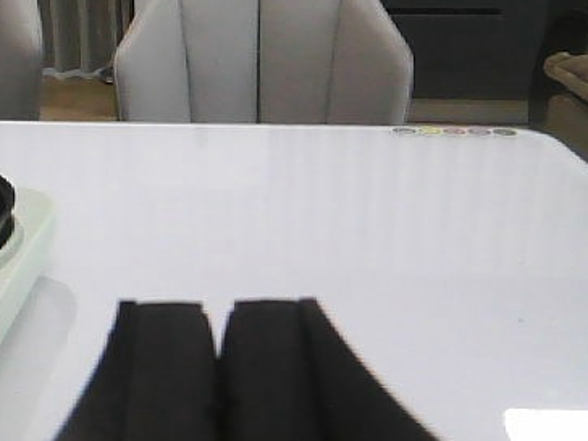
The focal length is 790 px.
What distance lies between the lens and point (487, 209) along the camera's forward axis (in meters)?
0.73

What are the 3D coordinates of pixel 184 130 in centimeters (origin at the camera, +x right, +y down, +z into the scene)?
(-12.3, -10.2, 89.1)

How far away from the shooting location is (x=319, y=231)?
0.66 m

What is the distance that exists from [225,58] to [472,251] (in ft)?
2.62

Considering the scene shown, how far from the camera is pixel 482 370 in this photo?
0.50 m

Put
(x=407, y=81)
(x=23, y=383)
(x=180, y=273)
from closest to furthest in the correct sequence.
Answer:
(x=23, y=383)
(x=180, y=273)
(x=407, y=81)

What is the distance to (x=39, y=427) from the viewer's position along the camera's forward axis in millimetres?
421

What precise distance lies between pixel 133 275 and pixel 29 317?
8.8 cm

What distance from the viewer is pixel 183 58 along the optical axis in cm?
131.2

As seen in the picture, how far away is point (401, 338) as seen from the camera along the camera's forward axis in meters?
0.53

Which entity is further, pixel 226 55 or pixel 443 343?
pixel 226 55

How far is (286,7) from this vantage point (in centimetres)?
134.8

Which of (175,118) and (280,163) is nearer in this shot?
(280,163)

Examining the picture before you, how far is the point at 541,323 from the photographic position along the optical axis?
0.55 meters

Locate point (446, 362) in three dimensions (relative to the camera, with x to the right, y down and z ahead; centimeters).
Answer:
(9.0, 8.4, 50.5)

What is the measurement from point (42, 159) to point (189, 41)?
59.0cm

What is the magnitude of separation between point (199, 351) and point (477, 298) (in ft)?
1.63

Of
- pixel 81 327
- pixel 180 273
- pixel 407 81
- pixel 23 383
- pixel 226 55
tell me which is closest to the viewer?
pixel 23 383

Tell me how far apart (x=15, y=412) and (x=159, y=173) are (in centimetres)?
36.9

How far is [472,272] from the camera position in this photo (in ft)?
2.02

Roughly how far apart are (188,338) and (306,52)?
127.4cm

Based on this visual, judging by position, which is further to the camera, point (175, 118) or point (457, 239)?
point (175, 118)

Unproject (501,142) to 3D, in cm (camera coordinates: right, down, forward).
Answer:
(22.3, -8.5, 89.1)
